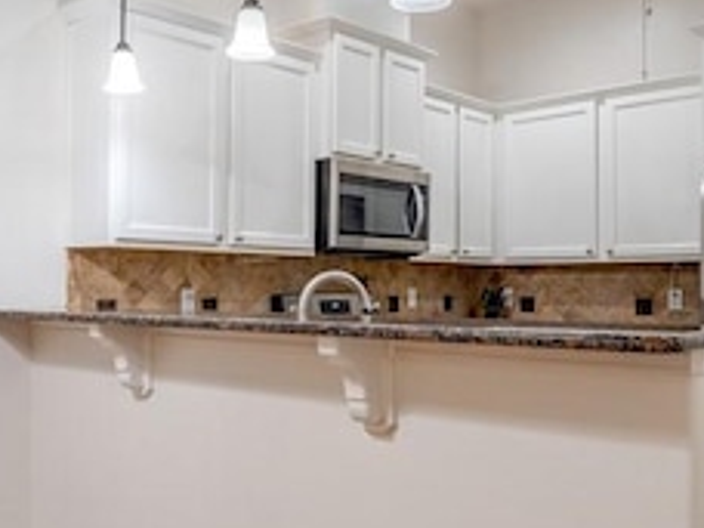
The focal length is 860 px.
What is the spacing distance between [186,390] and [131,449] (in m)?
0.39

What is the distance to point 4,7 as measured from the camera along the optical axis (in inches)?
128

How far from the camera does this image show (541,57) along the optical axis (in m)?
5.72

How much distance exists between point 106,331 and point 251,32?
1.08m

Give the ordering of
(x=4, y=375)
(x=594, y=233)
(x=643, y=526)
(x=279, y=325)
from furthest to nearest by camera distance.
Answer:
(x=594, y=233) → (x=4, y=375) → (x=279, y=325) → (x=643, y=526)

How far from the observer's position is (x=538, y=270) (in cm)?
573

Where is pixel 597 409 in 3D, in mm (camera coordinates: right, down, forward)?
(476, 291, 1753)

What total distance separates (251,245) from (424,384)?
6.42ft

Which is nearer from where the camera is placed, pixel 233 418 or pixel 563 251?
pixel 233 418

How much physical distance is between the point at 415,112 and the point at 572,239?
4.23 feet

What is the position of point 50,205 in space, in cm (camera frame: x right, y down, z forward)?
(-123, -23, 338)

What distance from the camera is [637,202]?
4987mm

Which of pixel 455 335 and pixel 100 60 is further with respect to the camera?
pixel 100 60

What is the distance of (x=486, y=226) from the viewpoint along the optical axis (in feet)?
17.9

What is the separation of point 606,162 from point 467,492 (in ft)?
11.6

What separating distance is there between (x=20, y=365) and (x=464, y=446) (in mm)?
2035

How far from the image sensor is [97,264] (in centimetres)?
357

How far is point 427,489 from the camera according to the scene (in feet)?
6.57

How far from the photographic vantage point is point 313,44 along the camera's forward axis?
4238 mm

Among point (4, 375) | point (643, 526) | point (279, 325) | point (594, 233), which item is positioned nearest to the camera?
point (643, 526)

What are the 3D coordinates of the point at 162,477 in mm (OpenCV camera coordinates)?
(-614, 683, 2672)

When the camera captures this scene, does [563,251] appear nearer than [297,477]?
No

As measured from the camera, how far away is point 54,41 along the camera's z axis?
3417 millimetres
